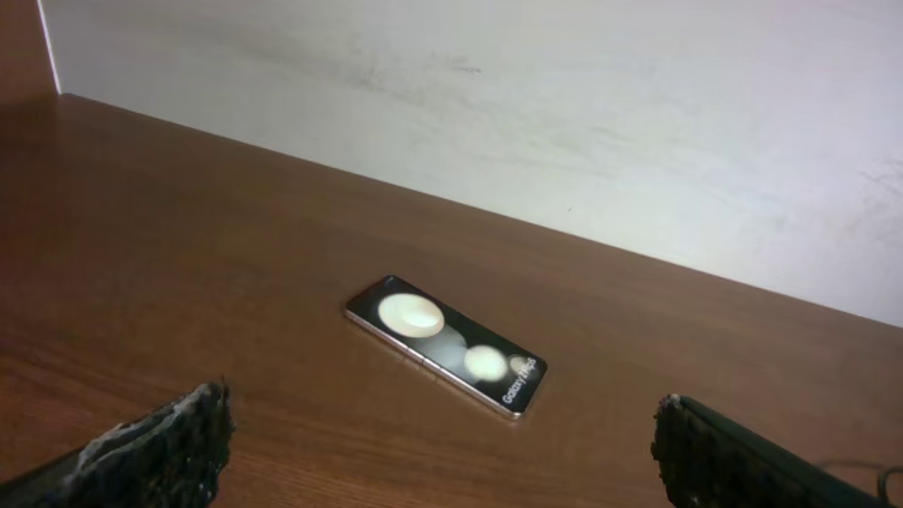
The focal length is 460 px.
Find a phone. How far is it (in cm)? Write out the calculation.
Pixel: (446, 343)
Endpoints: (359, 293), (534, 393)
Size in the image = sqrt((534 - 359)^2 + (393 - 293)^2) = 202 px
Real size: about 16.6 cm
Depth = focal length * real size / size in the image = 460 * 16.6 / 202 = 37.8 cm
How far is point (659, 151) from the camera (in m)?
0.568
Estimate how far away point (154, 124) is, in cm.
59.2
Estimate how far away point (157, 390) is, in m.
0.275
